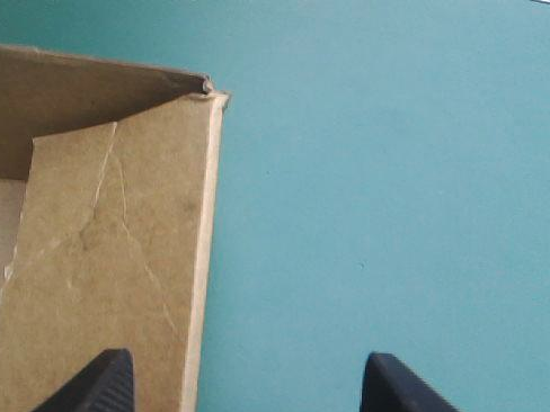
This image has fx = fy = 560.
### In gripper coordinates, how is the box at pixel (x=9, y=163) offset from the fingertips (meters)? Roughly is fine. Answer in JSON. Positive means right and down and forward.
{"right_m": -0.11, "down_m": -0.01, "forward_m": 0.16}

